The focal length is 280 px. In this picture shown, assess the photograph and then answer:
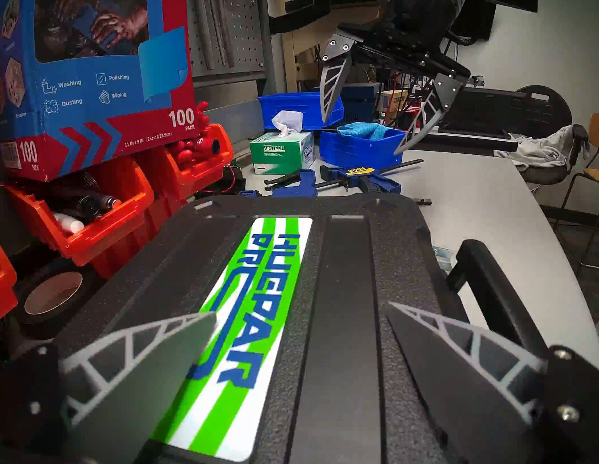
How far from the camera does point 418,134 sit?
0.862ft

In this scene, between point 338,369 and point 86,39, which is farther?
point 86,39

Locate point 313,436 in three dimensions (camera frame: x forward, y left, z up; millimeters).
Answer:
(74, -4, -60)

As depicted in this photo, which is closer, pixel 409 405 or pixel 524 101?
pixel 409 405

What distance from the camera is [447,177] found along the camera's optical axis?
1.789 feet

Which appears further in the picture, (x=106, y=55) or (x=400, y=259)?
(x=106, y=55)

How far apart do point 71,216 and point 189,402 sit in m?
0.24

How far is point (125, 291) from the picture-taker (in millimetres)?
137

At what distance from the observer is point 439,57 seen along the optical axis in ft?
0.80

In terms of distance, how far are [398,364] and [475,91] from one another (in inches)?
39.16

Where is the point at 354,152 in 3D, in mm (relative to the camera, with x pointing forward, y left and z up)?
(585, -117, 170)

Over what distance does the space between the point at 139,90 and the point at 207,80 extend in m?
0.36

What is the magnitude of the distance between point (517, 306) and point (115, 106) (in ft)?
1.04

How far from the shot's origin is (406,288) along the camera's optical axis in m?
0.13

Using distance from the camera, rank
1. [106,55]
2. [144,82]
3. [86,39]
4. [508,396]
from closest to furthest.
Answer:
[508,396]
[86,39]
[106,55]
[144,82]

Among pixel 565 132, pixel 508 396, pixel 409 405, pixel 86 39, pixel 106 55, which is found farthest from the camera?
pixel 565 132

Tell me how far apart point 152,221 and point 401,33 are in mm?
370

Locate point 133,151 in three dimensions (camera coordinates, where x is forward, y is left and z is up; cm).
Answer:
(25.0, 15.8, 7.8)

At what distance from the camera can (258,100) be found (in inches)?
26.06

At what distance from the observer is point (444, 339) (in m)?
0.08

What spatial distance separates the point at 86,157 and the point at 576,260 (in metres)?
2.46

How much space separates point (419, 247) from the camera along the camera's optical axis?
0.15m

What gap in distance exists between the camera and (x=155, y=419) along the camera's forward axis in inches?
2.80
